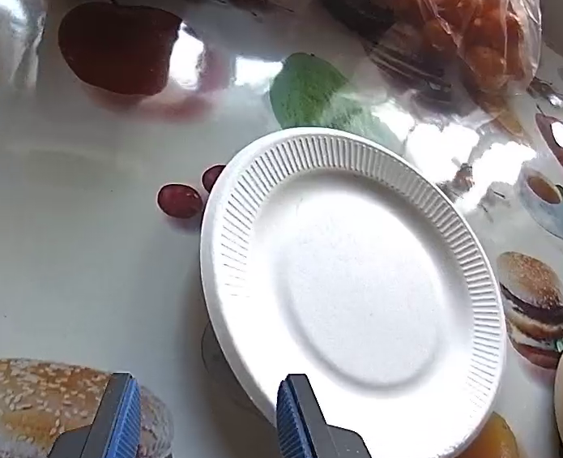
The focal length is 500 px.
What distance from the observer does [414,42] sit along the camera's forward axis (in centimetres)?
40.6

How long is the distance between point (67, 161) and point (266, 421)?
0.461 ft

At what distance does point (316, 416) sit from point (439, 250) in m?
0.20

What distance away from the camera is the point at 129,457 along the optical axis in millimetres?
94

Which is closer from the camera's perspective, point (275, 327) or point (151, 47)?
point (275, 327)

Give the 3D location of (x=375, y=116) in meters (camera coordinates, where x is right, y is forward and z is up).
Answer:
(0.063, 0.319, 0.074)

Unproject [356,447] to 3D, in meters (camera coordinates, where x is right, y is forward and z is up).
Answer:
(0.016, 0.089, -0.041)

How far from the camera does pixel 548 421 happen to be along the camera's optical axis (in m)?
0.27

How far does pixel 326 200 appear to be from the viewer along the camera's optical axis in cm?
25.2

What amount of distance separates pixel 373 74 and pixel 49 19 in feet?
0.72

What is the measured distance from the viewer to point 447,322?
0.25m

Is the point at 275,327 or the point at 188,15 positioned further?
the point at 188,15

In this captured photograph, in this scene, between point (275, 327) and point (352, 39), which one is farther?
point (352, 39)

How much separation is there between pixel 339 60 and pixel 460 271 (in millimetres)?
165

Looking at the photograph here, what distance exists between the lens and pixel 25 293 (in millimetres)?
170

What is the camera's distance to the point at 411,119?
338 millimetres

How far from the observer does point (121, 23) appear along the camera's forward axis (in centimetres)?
26.1
